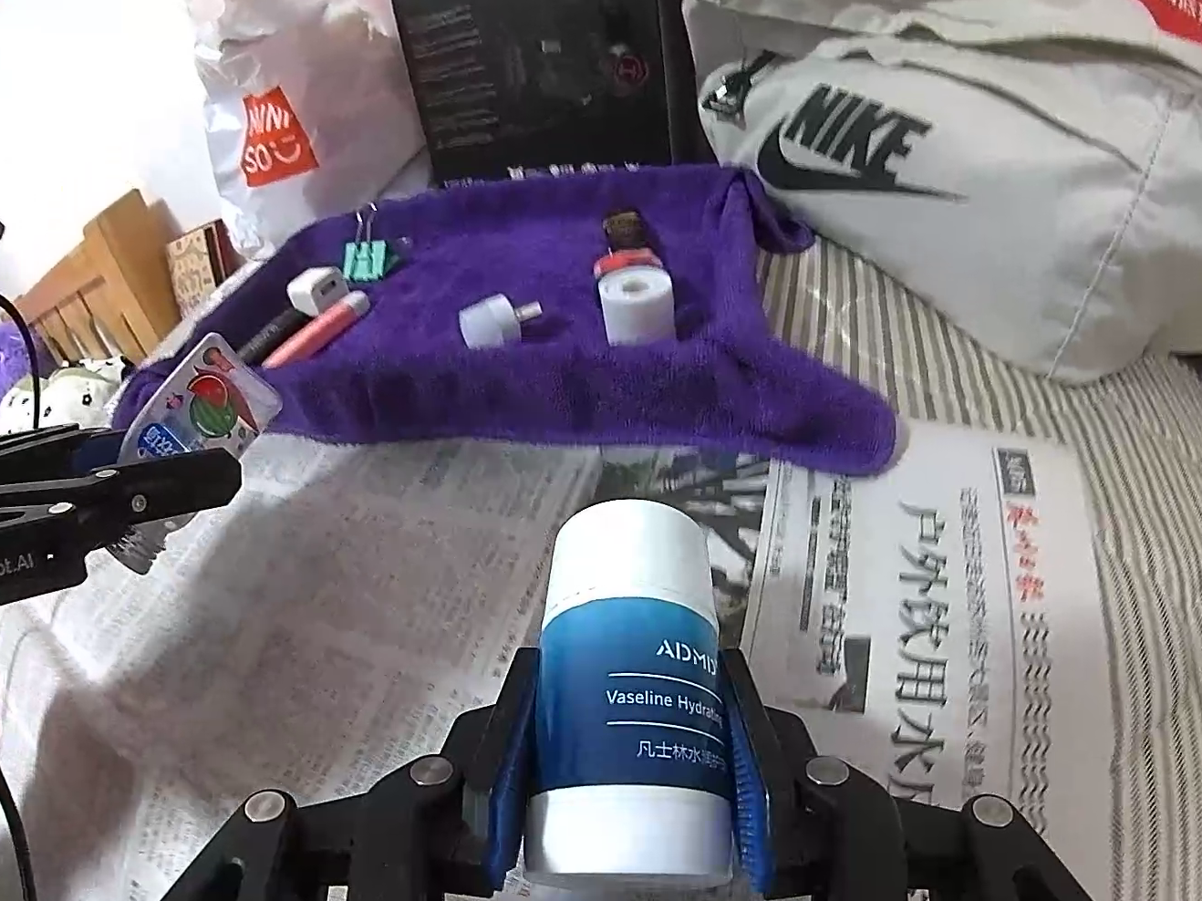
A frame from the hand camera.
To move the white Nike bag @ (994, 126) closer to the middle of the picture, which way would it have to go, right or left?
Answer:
left
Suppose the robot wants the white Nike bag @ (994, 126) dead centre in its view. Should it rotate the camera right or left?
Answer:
right
